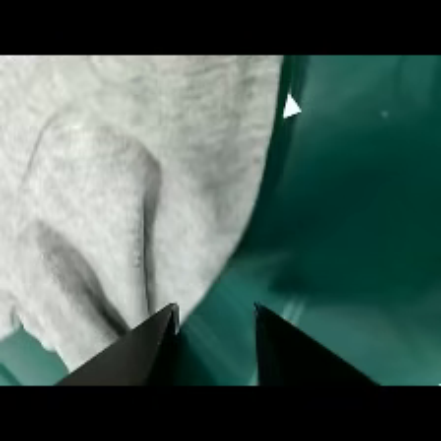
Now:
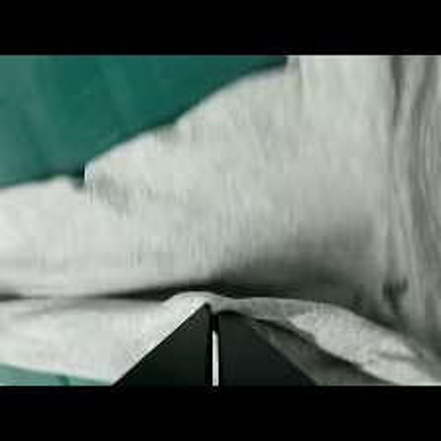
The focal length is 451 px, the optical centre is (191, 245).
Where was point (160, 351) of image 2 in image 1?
on the gripper
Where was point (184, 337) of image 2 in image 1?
on the gripper
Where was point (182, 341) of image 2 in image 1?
on the gripper
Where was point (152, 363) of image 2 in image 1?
on the gripper
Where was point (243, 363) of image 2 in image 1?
on the gripper
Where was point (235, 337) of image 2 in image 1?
on the gripper
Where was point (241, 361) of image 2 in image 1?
on the gripper
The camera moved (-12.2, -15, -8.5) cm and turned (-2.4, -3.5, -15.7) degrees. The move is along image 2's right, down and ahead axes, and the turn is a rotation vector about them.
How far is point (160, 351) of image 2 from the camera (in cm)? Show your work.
In image 1: it moves with the camera, so can't triangulate
Estimated depth ≈ 12.4 cm
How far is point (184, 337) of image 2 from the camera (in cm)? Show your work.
In image 1: it moves with the camera, so can't triangulate
Estimated depth ≈ 13.4 cm
